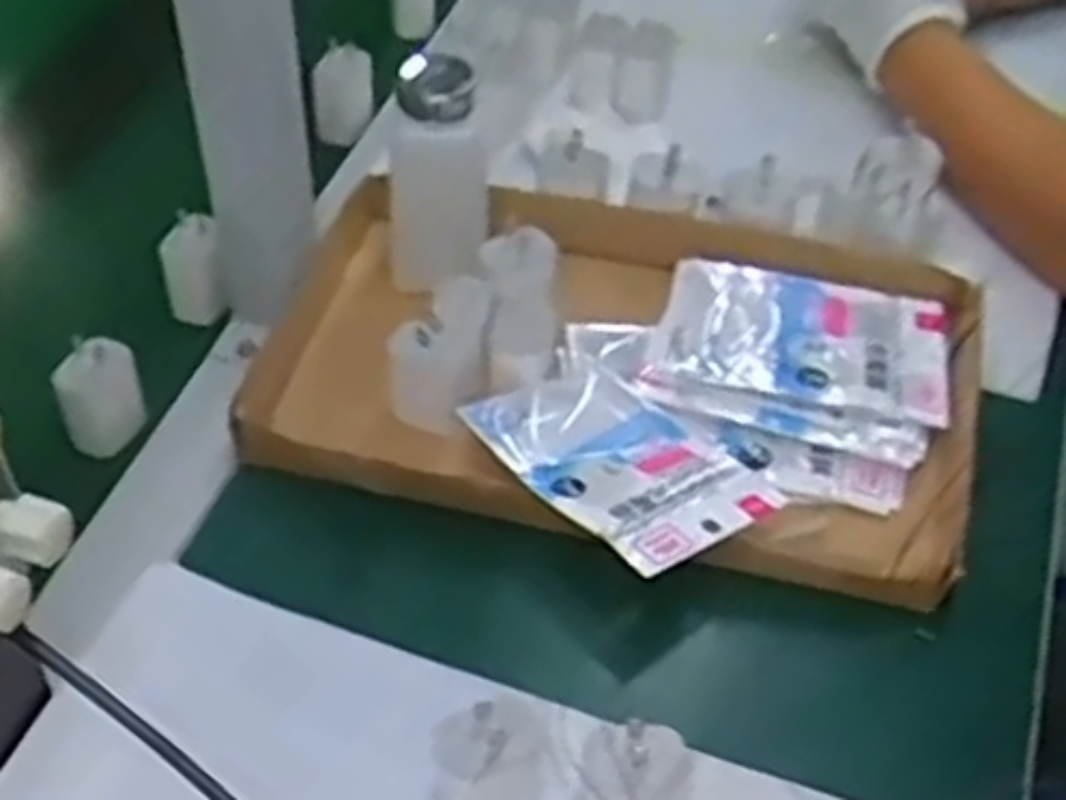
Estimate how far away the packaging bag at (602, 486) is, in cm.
65.4
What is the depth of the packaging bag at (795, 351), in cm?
70.9
